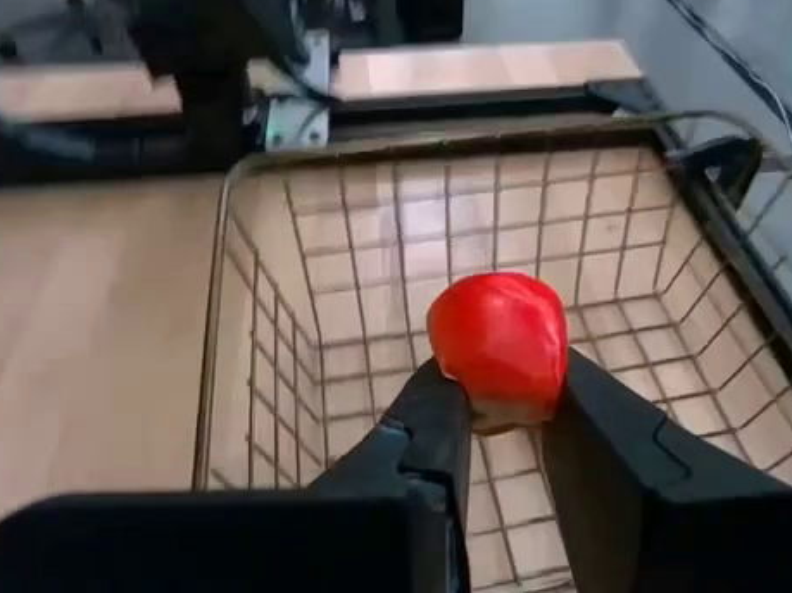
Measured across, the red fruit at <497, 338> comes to 2 cm.
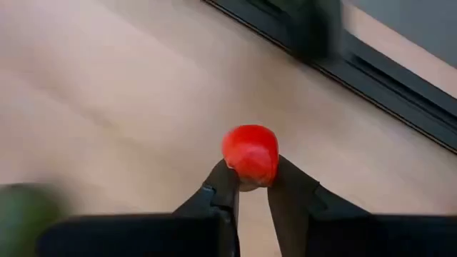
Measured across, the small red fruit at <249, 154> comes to 2 cm.
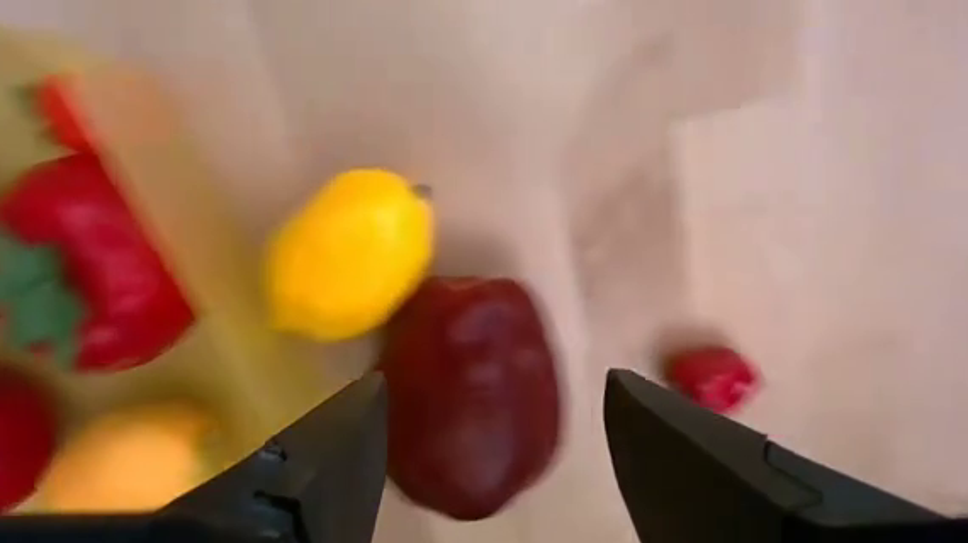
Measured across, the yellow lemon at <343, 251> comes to 5 cm.
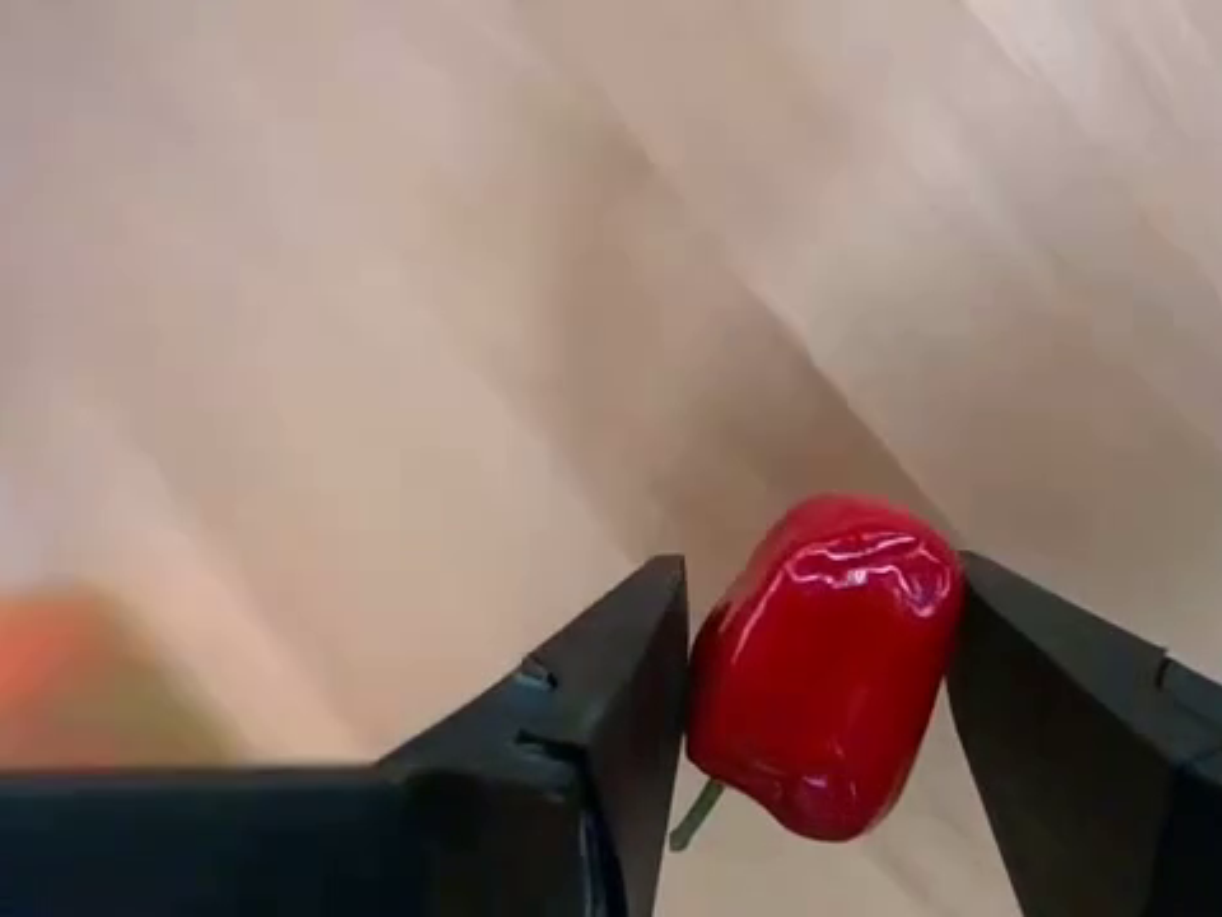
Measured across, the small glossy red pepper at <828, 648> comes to 3 cm.
